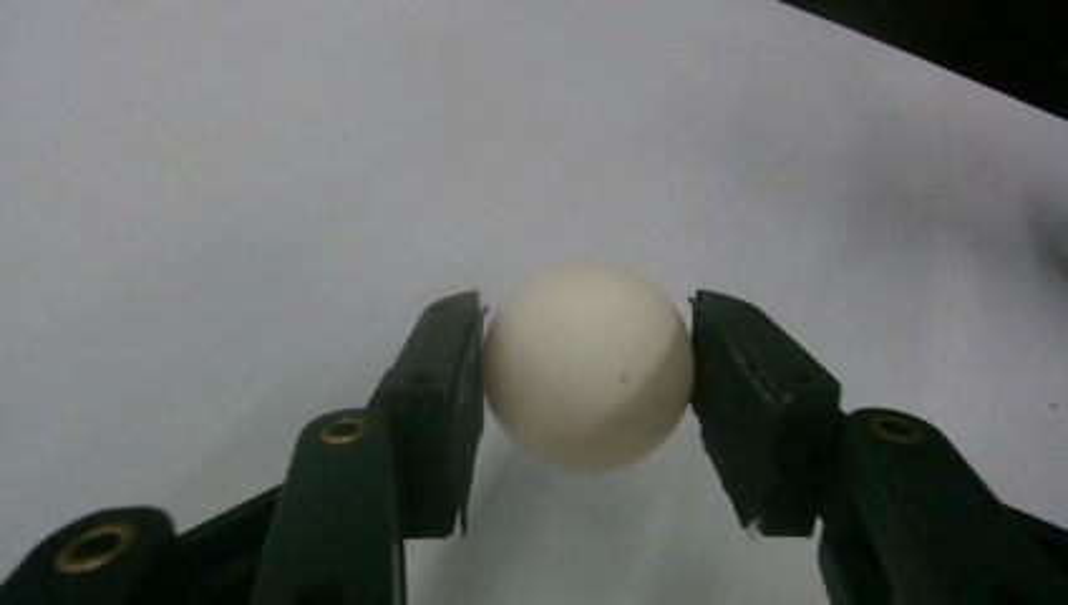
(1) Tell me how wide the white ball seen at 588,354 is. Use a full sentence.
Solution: To grasp the white ball seen at 588,354, the gripper must open about 3.3 centimeters.
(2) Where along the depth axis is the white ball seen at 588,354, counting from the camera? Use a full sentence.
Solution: From the viewpoint of this photo, the white ball seen at 588,354 is 7.5 centimeters away.
